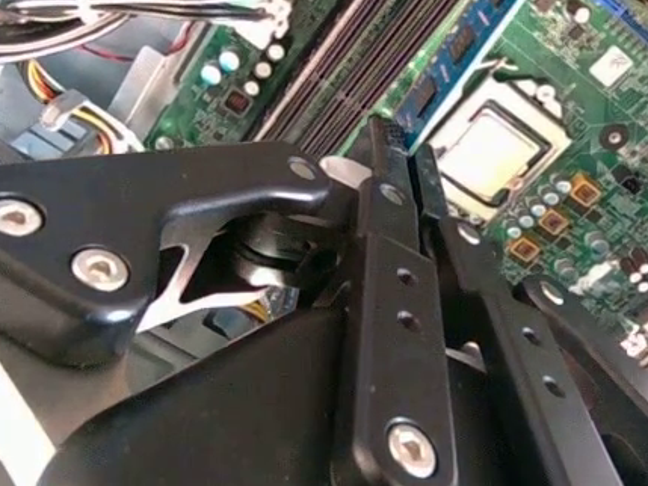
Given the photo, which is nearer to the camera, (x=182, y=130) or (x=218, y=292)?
(x=218, y=292)

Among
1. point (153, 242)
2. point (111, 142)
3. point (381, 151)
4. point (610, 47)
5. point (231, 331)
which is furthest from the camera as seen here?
point (231, 331)

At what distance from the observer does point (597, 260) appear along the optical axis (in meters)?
0.28

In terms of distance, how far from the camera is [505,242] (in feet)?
0.89

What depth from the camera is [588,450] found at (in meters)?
0.08

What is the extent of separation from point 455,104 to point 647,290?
0.14 meters

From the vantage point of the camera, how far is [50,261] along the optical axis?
7.5 cm

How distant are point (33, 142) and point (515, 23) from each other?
193 mm

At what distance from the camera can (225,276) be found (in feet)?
0.39

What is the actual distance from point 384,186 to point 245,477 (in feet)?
0.26

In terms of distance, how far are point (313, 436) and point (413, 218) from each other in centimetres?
6.1

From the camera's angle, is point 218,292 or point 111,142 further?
point 111,142

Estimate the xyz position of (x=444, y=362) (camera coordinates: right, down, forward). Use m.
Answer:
(0.017, 0.016, 0.083)

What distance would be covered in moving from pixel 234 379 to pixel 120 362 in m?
0.02

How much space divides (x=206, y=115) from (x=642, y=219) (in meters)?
0.20

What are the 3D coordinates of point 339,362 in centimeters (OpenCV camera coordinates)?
(0.2, 1.7, 8.5)

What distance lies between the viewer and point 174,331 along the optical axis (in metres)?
0.34

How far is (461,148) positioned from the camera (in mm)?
243

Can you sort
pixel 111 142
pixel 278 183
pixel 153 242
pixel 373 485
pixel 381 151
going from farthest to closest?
pixel 111 142 > pixel 381 151 > pixel 278 183 > pixel 153 242 > pixel 373 485

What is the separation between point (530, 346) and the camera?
0.09 m

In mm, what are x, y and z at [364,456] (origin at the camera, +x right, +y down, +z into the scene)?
(4, 23, 66)

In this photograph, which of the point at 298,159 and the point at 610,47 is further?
the point at 610,47

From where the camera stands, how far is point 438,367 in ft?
0.27
